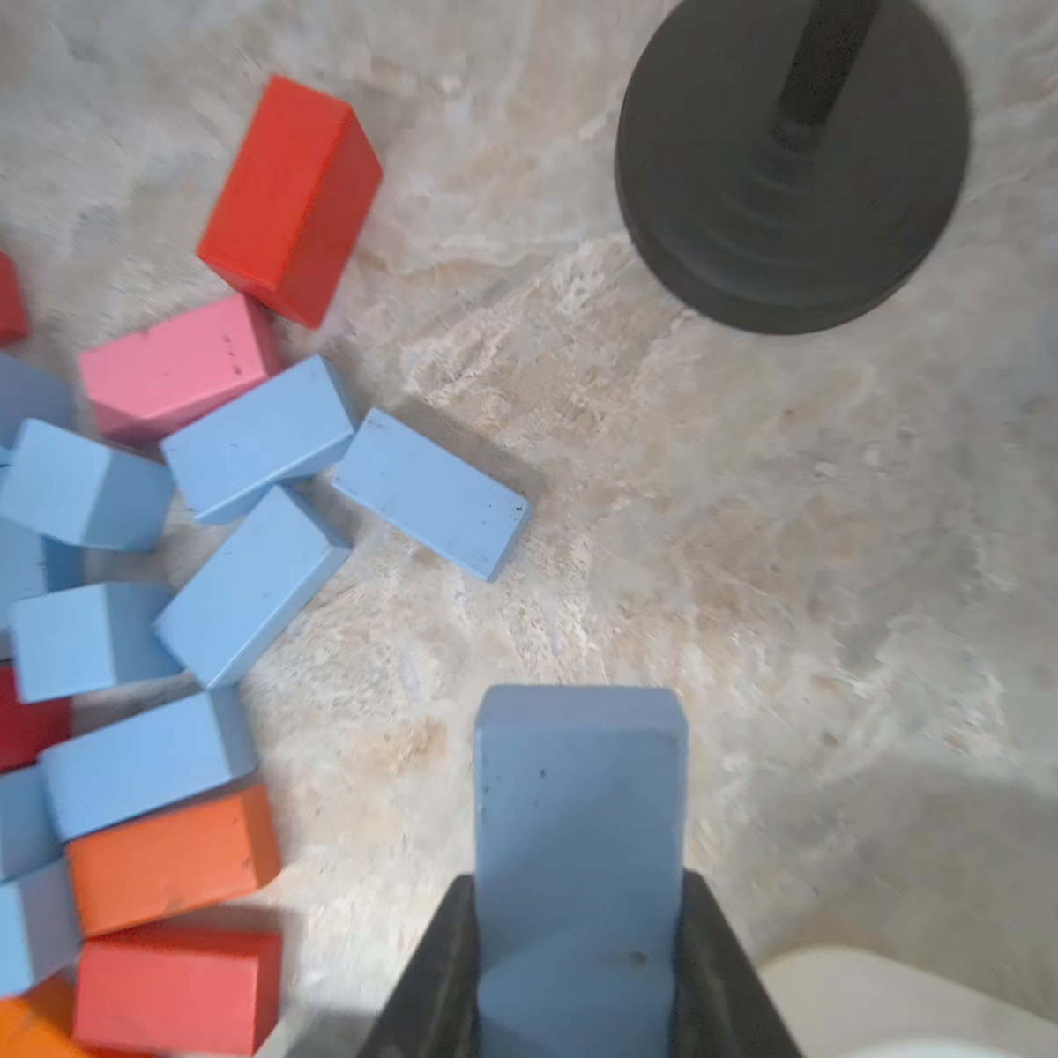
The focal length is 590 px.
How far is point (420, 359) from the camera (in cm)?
21.6
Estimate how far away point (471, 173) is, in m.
0.218
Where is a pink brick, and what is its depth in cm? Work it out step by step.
Pixel: (160, 376)
Edge pixels: (93, 406), (273, 337)
Size in pixels = √((273 - 93)² + (406 - 337)²) = 193 px
Physical size ≈ 6.5 cm
Depth = focal length × physical size / size in pixels = 590 × 6.5 / 193 = 19.9 cm
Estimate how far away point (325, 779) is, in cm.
20.9
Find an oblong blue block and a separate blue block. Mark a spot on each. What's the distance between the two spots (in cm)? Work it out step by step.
Oblong blue block: pixel (284, 553), depth ≈ 19.9 cm
Separate blue block: pixel (401, 475), depth ≈ 19.8 cm
Difference in the image plane ≈ 4.6 cm
Depth difference = 19.9 - 19.8 = 0.1 cm
Distance = √(difference in the image plane² + depth difference²) = √(4.6² + 0.1²) = 4.6 cm
